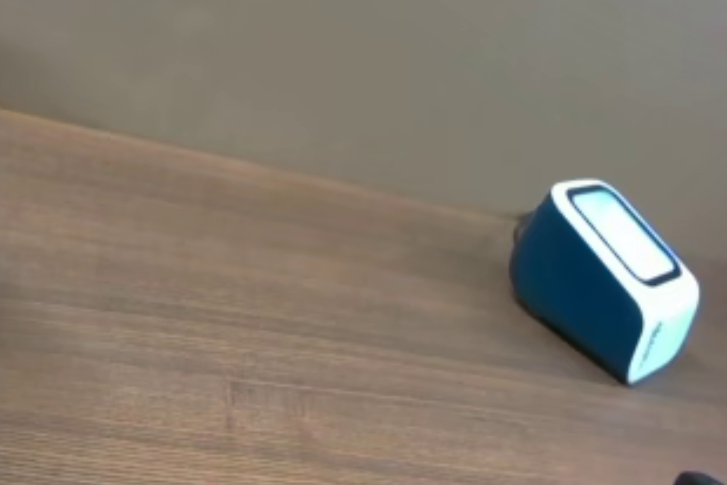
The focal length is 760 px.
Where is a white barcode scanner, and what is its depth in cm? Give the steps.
Location: (601, 282)
Opposite edges: (532, 211), (677, 355)
Apparent size = √((677 − 532)² + (355 − 211)²) = 204 px
True size ≈ 13.5 cm
Distance = focal length × true size ÷ apparent size = 760 × 13.5 ÷ 204 = 50.3 cm
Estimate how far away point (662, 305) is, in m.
0.472
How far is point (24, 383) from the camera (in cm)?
34.3
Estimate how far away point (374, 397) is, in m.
0.406
